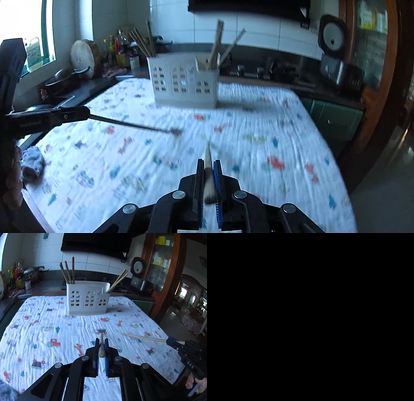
I want to know how far the cloth-covered table at pixel <37, 340> is from the camera.
Answer: 225 mm
Given the spot at pixel <85, 296> and the spot at pixel <176, 321>, return the one farther from the camera.
Answer: the spot at pixel <176, 321>
Calculate the distance from the spot at pixel <176, 321> to the cloth-covered table at pixel <37, 340>.
Answer: 4001 mm
What depth does the camera see the spot at pixel <35, 278> at?
Answer: 712 mm
Let me know the depth of the spot at pixel <118, 321>.
Answer: 399 mm
